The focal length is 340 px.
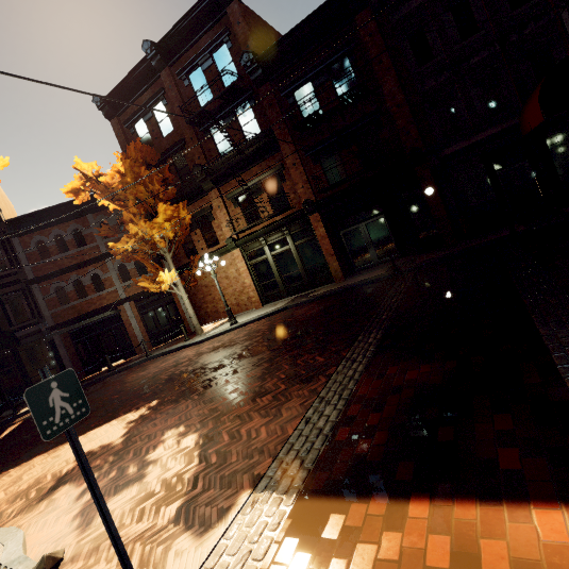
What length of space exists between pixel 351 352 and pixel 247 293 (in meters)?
12.8

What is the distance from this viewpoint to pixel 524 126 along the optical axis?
1148cm

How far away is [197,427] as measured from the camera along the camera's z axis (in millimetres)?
6321

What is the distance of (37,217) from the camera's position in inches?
743

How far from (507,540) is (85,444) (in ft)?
28.0

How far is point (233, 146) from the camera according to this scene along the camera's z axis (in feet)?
57.1

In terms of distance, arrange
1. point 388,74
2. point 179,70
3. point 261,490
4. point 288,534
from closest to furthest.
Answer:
point 288,534
point 261,490
point 388,74
point 179,70

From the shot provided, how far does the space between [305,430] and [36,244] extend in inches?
814

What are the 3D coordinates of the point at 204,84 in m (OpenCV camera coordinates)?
(-4.21, -10.56, 17.34)

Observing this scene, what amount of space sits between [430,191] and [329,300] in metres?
5.85

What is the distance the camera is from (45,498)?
5.93 m

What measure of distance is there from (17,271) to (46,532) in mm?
18401

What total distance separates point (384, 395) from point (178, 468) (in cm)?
317

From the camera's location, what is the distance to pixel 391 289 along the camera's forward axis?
11.1 m

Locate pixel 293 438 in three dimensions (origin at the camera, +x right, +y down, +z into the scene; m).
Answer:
(0.11, 2.05, 4.65)

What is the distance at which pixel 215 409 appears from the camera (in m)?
6.80

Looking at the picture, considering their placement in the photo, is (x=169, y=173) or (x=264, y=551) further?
(x=169, y=173)

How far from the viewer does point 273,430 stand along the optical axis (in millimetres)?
5065

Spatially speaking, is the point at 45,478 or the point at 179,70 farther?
the point at 179,70

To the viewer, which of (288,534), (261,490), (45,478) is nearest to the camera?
(288,534)

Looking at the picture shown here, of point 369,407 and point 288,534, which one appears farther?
point 369,407

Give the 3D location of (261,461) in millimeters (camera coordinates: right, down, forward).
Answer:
(-301, 2221, 4414)

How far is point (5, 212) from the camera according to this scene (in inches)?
805
